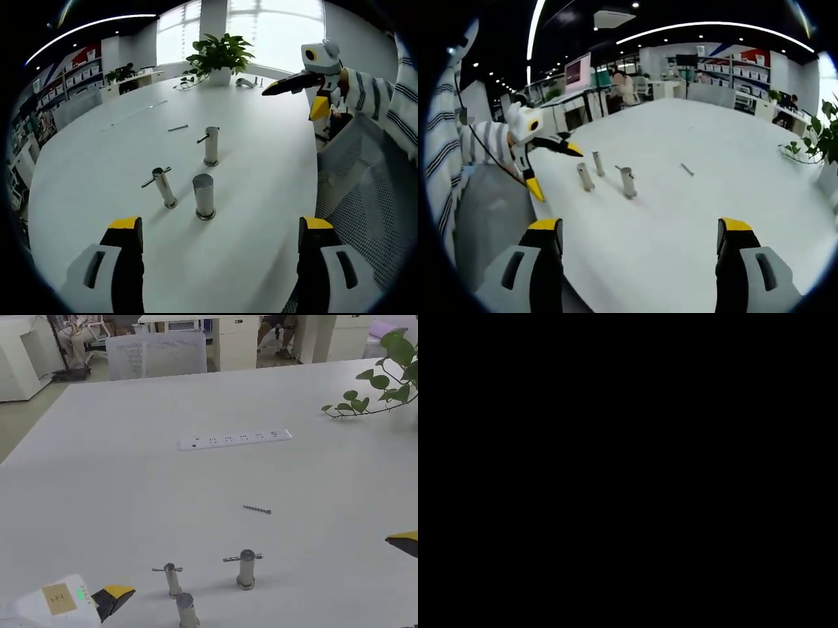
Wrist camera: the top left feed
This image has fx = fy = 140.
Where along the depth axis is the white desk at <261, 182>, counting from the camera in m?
0.211

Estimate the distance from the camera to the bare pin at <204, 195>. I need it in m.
0.128

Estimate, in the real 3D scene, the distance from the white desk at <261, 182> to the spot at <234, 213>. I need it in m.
0.072

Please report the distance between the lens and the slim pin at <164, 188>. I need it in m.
0.147

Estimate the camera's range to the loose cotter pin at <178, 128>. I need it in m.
0.332

